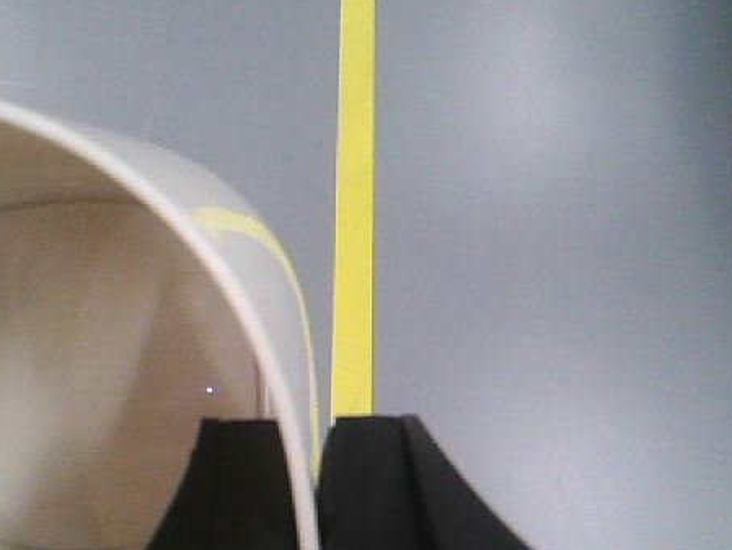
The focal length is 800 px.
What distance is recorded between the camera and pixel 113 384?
0.747 feet

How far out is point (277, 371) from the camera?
115 millimetres

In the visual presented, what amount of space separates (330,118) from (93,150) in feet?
3.77

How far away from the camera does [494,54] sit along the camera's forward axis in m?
1.31

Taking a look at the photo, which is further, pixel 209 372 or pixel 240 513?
pixel 209 372

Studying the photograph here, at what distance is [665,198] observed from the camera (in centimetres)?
128.5

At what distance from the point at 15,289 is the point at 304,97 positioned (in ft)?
3.44

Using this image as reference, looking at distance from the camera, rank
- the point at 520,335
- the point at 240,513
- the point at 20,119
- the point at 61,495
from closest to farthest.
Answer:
the point at 240,513
the point at 20,119
the point at 61,495
the point at 520,335

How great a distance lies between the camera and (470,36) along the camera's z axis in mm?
1321

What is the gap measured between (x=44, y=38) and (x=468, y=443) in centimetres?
89.9

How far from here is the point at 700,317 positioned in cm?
123.4

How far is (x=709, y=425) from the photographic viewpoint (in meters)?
1.19

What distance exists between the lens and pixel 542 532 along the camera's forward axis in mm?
1139

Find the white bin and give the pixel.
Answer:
(0, 379)

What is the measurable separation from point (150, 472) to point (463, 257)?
3.389 ft

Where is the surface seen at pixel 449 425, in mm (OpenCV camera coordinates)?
(118, 215, 1172)

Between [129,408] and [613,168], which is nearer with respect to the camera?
[129,408]

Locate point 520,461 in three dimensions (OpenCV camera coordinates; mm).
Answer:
(215, 260, 1159)
